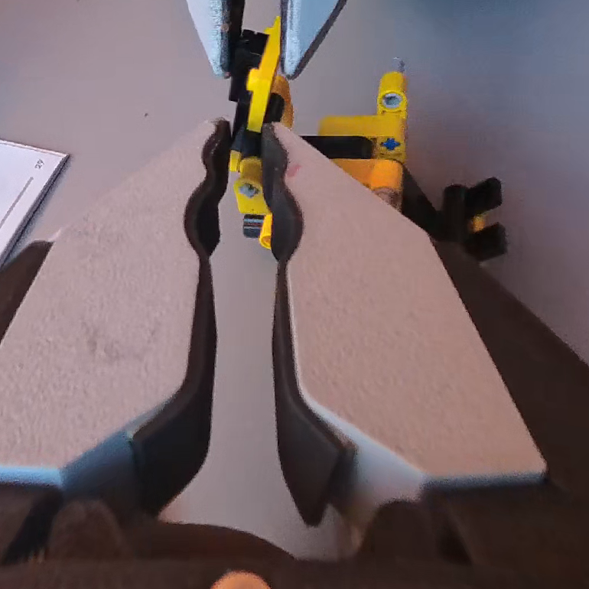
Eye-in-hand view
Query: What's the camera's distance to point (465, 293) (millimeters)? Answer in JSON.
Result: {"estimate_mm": 89}
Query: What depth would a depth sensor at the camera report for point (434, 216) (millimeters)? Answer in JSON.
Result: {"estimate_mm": 184}
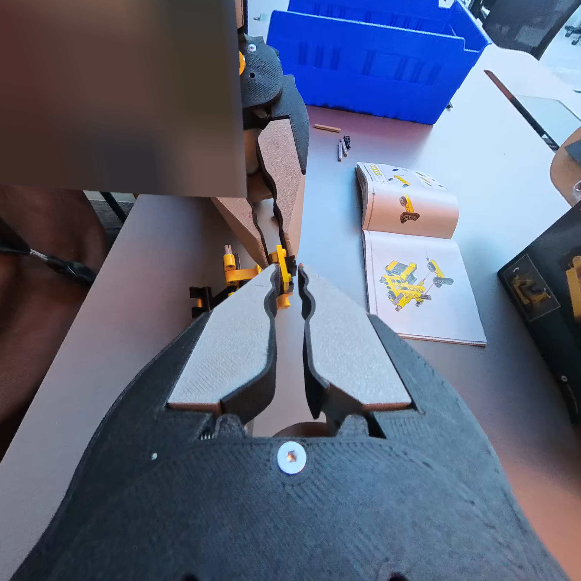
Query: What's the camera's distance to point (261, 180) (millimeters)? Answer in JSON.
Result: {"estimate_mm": 208}
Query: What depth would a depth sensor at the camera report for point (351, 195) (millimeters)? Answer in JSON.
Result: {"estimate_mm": 297}
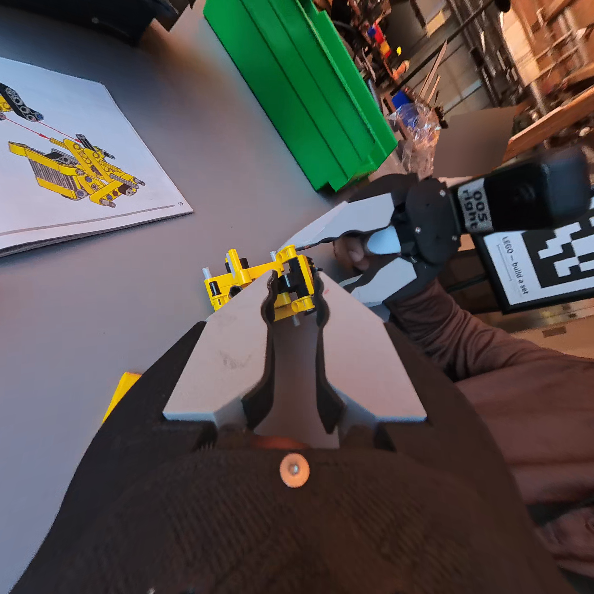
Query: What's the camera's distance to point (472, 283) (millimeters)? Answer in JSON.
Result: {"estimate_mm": 712}
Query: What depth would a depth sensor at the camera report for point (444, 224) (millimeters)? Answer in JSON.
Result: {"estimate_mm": 214}
